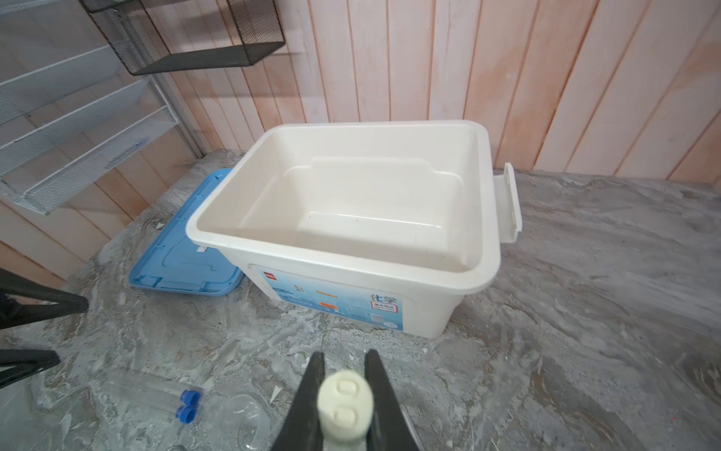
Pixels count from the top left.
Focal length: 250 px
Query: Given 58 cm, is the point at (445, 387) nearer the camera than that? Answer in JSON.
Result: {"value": true}
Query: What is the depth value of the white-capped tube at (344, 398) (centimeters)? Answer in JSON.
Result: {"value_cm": 6.7}
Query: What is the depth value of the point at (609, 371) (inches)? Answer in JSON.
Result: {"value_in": 10.8}
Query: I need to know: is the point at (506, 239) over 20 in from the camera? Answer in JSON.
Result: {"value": false}
